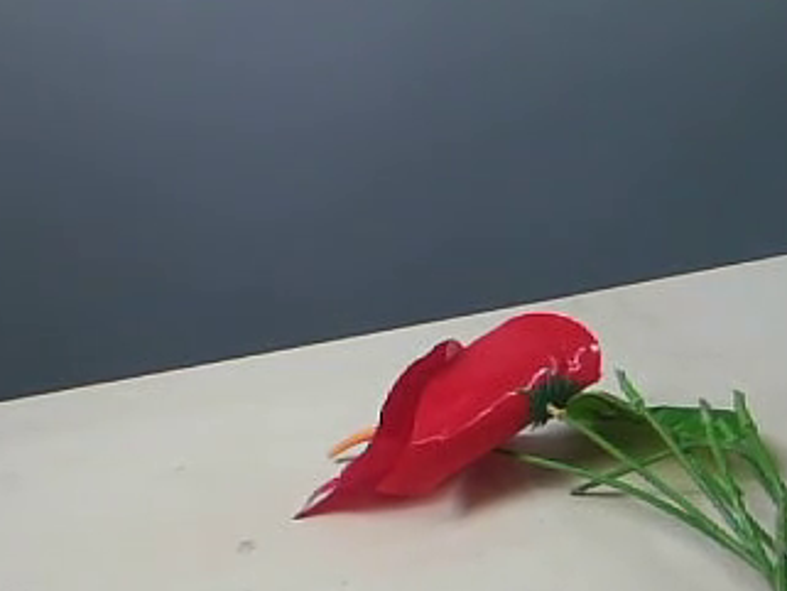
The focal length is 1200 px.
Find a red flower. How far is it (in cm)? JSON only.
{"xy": [474, 400], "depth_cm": 53.6}
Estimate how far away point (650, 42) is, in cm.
98.6
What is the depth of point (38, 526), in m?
0.593
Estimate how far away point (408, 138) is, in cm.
101.4
